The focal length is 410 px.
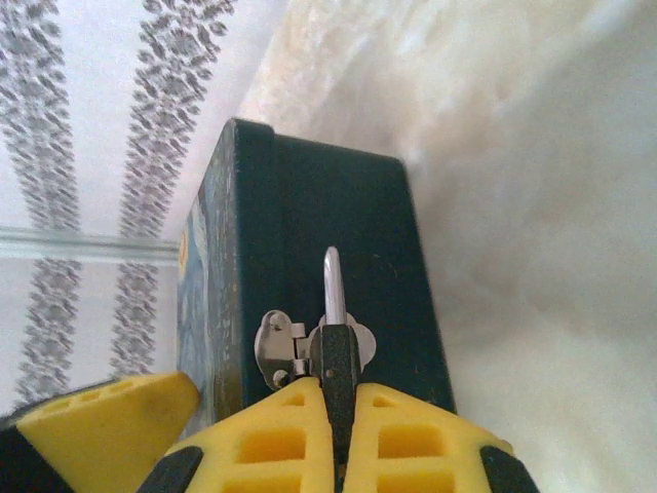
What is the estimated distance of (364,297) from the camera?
144 mm

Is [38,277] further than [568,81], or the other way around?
[38,277]

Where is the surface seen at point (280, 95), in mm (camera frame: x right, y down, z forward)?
(-39, -126, 326)

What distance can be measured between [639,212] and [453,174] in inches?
2.57

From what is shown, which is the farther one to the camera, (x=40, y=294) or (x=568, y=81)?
(x=40, y=294)

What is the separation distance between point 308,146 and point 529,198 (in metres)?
0.08

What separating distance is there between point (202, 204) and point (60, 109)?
1.250 ft

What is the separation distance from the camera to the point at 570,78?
11.5 cm

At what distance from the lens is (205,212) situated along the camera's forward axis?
6.91 inches

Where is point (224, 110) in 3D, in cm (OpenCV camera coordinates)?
(-12.1, -16.2, 46.5)

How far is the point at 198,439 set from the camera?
0.218 feet

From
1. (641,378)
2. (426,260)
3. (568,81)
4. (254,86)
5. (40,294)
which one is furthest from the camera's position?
(40,294)

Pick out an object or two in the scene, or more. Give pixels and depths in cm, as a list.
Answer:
- small black padlock (337, 354): 9.6 cm
- silver hasp (275, 347): 12.0 cm

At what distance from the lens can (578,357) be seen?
10.7 cm

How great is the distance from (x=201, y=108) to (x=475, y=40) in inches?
15.05

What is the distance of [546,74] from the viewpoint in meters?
0.12

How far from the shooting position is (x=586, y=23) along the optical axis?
0.11m

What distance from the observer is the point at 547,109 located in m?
0.12
